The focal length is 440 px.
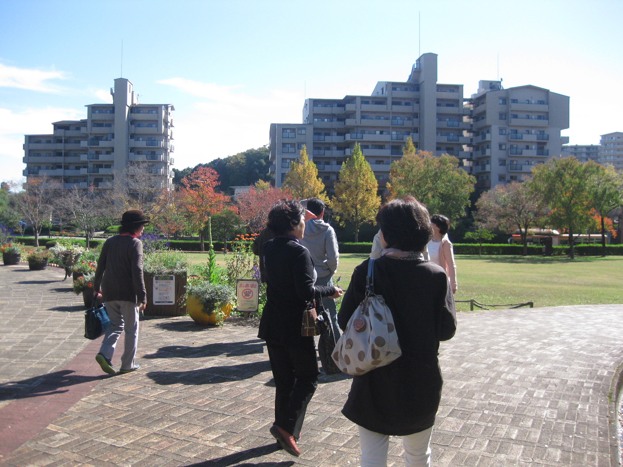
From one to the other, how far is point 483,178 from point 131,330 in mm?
66284

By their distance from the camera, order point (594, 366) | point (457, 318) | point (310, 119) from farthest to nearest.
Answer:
point (310, 119) > point (457, 318) > point (594, 366)

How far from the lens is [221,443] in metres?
3.21

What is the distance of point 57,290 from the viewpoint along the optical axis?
11.2m

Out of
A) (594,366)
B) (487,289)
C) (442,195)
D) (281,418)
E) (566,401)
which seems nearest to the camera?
(281,418)

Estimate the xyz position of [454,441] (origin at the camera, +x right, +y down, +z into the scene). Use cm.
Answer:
(108, 157, 331)

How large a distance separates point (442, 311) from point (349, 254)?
37943mm

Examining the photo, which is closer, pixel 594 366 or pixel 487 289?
pixel 594 366

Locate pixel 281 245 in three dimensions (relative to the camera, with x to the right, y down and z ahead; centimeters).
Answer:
(-21, 9, 312)

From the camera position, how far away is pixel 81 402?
13.0 ft

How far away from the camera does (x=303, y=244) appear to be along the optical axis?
4602mm

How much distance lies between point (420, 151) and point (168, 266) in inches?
1803

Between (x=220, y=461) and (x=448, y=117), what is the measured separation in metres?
68.7

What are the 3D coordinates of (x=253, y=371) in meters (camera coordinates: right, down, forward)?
(-0.64, 1.54, 4.90)

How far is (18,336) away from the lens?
643 centimetres

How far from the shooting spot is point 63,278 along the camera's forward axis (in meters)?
13.5

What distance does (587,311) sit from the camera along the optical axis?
32.4 feet

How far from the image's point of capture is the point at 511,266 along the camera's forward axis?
2783 centimetres

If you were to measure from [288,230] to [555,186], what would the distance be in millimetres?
41481

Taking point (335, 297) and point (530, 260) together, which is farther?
point (530, 260)

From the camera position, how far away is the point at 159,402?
3.97 meters

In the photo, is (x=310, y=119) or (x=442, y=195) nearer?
(x=442, y=195)

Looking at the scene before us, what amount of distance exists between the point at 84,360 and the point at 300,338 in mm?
3522
